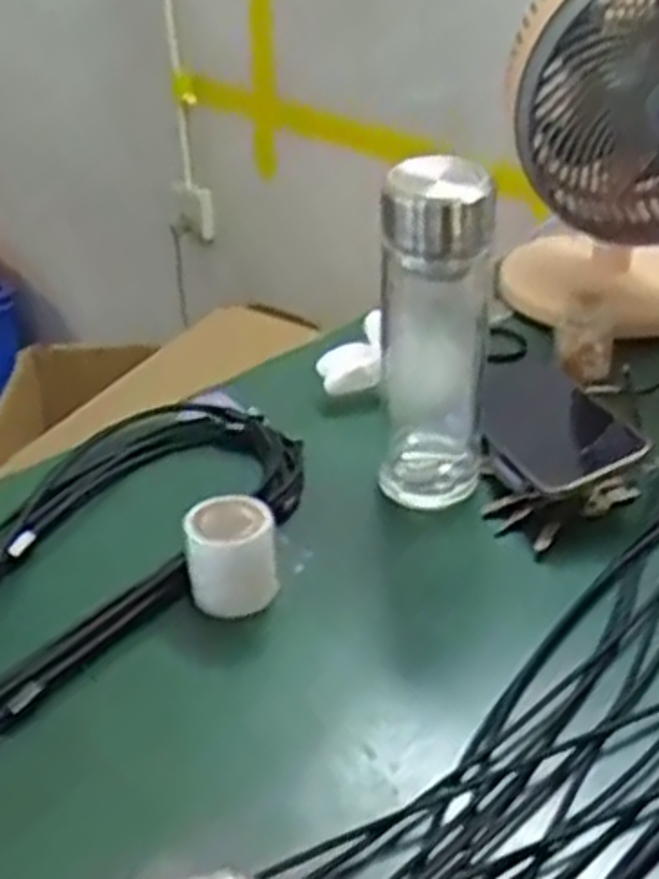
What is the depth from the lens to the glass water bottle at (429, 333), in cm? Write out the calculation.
Opposite edges: (438, 155), (435, 509)
Real size across the line of sight ≈ 22.0 cm
Size in the image = sqrt((438 - 435)^2 + (509 - 155)^2) = 354 px
Focal length ≈ 1060 px
Distance = focal length * real size / size in the image = 1060 * 22.0 / 354 = 65.9 cm
